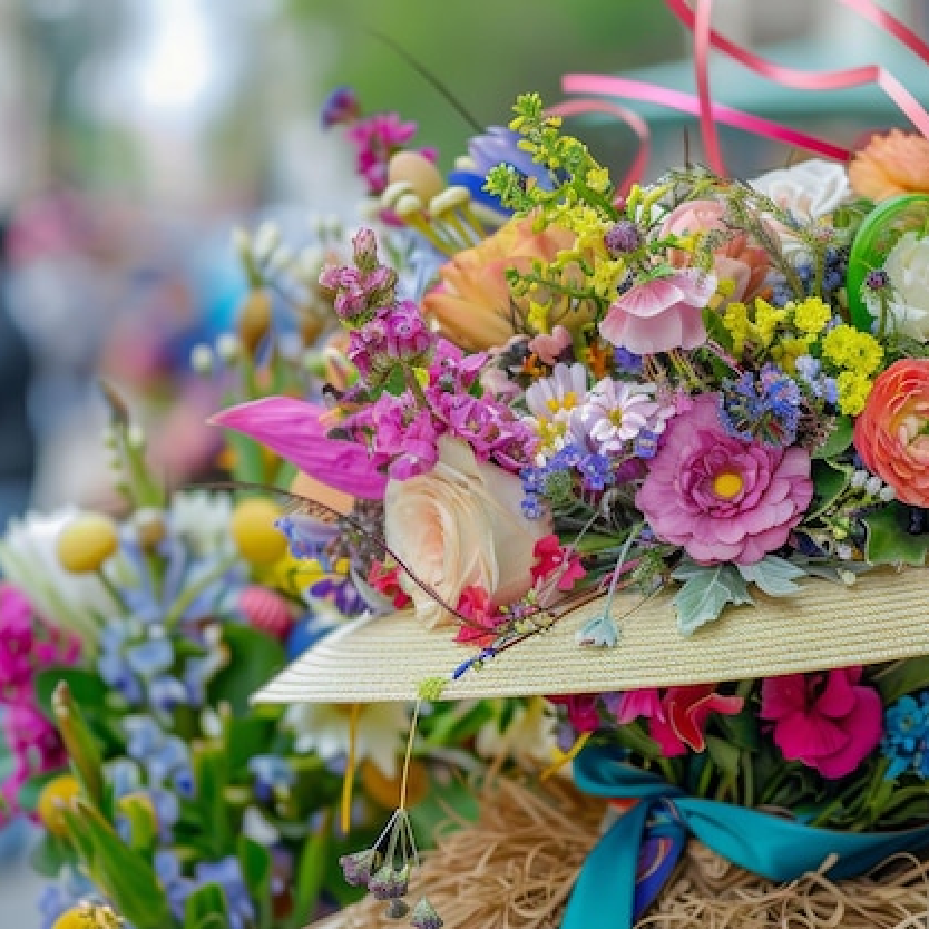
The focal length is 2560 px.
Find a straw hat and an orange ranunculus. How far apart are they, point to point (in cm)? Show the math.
Straw hat: pixel (836, 613), depth ≈ 92.6 cm
Orange ranunculus: pixel (489, 286), depth ≈ 99.3 cm
Difference in the image plane ≈ 17.9 cm
Depth difference = 99.3 - 92.6 = 6.7 cm
Total distance = sqrt(difference in the image plane^2 + depth difference^2) = sqrt(17.9^2 + 6.7^2) = 19.1 cm
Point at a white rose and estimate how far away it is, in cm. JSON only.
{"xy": [462, 529], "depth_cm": 95.0}
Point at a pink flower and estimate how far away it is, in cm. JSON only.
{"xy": [722, 491], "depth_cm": 93.7}
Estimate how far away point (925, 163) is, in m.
1.010
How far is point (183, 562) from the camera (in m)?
1.284
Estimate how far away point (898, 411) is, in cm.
93.5
